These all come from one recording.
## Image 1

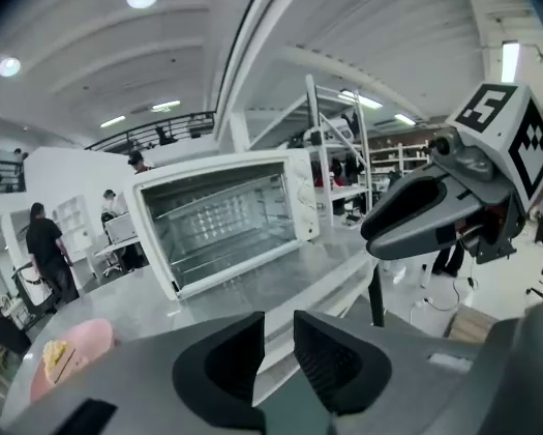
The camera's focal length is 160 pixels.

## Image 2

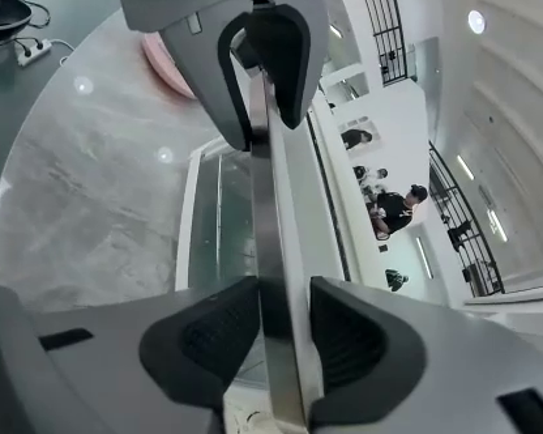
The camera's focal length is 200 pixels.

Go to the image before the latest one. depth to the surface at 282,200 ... 0.435 m
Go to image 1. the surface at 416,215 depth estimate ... 0.099 m
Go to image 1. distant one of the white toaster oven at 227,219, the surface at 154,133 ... the surface at 154,133
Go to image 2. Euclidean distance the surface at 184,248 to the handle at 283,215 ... 0.216 m
